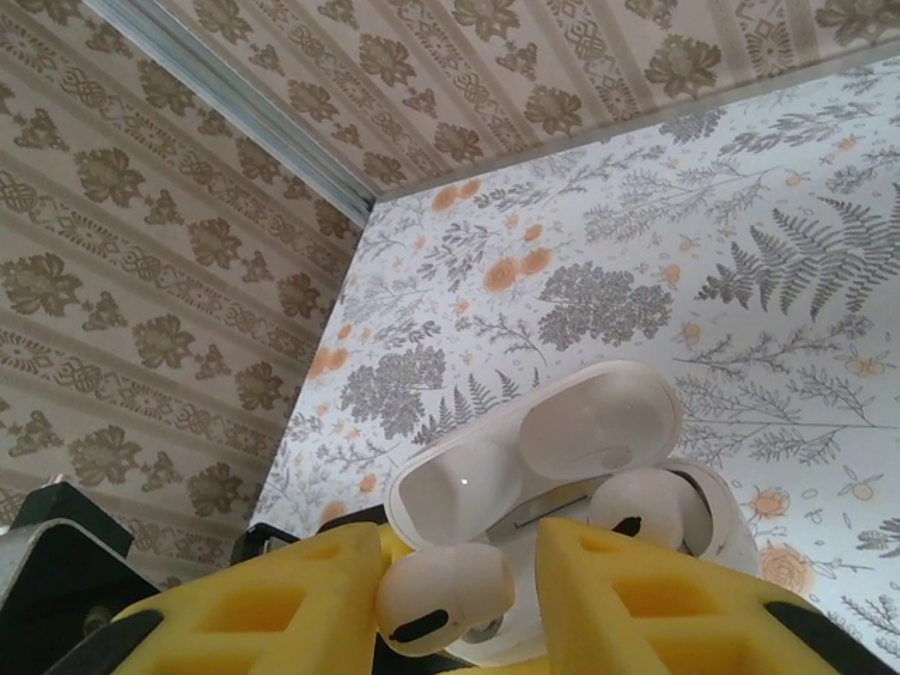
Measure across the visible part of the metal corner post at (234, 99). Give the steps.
True span ≈ 5.7 cm
Opposite edges: (222, 114), (250, 80)
Span in pixels = sqrt((250 - 222)^2 + (114 - 80)^2) = 44 px
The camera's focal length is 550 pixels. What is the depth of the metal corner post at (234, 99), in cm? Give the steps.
Distance = focal length * true span / span in pixels = 550 * 5.7 / 44 = 71.2 cm
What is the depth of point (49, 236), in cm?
57.1
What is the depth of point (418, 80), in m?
0.63
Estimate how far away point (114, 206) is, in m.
0.62
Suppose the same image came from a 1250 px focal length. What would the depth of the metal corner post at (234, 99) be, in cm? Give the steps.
Distance = focal length * true span / span in pixels = 1250 * 5.7 / 44 = 161.9 cm
